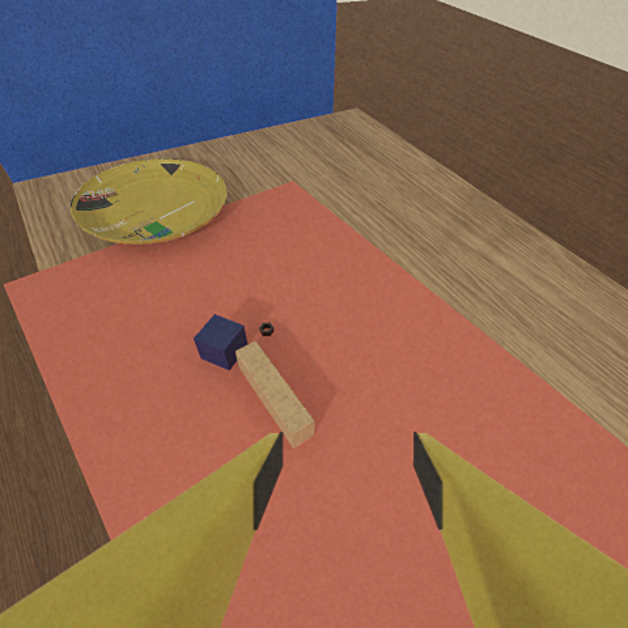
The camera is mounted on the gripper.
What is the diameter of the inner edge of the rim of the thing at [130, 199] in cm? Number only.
18.2
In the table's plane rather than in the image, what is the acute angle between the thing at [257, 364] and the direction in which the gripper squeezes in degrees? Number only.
53
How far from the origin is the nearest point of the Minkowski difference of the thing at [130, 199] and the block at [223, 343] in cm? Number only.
14.4
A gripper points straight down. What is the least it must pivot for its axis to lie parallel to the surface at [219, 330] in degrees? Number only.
90
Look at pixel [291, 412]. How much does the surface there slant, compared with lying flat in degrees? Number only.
0
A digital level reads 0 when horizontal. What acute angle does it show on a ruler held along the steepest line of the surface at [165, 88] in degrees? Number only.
90
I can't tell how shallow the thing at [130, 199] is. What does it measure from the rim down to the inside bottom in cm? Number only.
2.0
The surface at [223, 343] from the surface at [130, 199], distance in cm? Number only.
30.9
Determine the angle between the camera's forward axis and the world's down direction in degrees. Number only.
41
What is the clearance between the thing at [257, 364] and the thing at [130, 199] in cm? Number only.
19.0
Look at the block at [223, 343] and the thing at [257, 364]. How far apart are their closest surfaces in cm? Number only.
0.7
